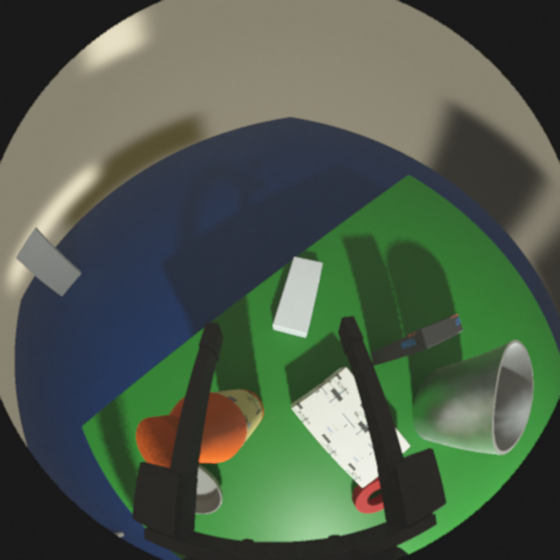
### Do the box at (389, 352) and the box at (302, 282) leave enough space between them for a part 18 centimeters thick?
Nope

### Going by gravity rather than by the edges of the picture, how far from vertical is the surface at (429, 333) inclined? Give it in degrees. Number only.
89

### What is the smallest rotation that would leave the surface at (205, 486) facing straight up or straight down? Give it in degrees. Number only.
0

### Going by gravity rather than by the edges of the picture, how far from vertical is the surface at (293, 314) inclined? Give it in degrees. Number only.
90

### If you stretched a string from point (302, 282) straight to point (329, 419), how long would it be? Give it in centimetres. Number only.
17

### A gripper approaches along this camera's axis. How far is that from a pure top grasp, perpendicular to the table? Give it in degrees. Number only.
31

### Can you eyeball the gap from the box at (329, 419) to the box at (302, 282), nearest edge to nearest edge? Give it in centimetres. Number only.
6

